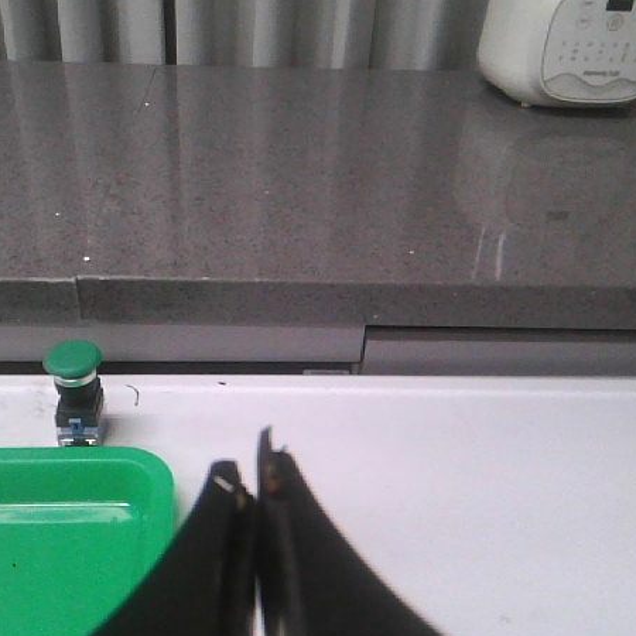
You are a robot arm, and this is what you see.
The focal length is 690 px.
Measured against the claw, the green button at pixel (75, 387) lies left.
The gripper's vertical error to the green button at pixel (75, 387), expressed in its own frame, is 0.137 m down.
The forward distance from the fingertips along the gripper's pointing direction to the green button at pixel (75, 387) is 0.326 m.
